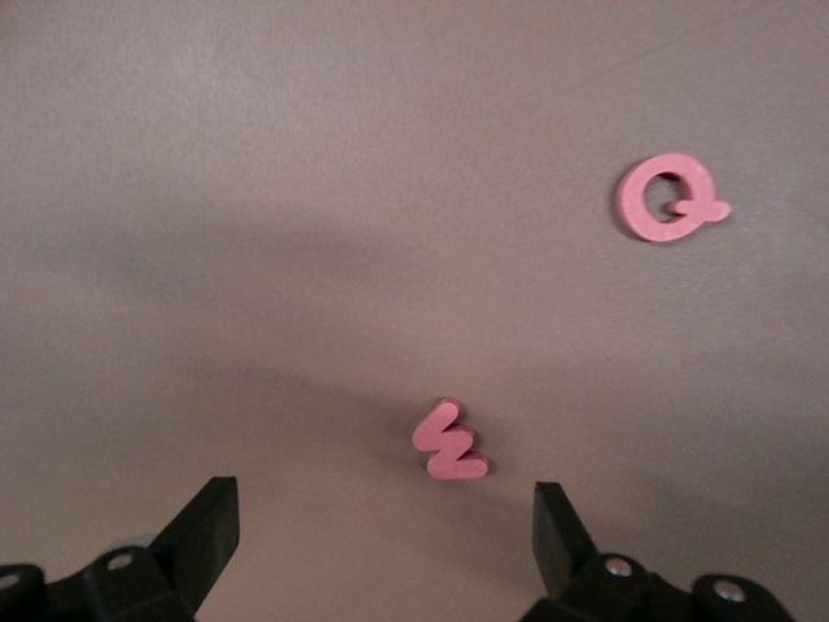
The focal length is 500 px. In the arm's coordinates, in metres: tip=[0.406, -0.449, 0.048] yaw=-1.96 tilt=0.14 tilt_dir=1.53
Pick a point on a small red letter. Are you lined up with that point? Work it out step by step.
Small red letter: at (448, 443)
Spot straight below the gripper: (411, 440)
Error right in the image: about 0.017 m
Error up in the image: about 0.001 m
Image right, in the arm's axes = (cos(yaw), sin(yaw)) = (cos(-1.96), sin(-1.96)) = (-0.379, -0.925)
Image up, in the arm's axes = (-sin(yaw), cos(yaw)) = (0.925, -0.379)
Move = error right * image right + error up * image up = 0.017 * (-0.379, -0.925) + 0.001 * (0.925, -0.379) = (-0.006, -0.016) m
Goal = tip + move = (0.406, -0.449) + (-0.006, -0.016) = (0.400, -0.465) m
Distance to move = sqrt((-0.006)^2 + (-0.016)^2) = 0.017 m
Lined up (within 0.02 m)? 0.017 < 0.02, so yes
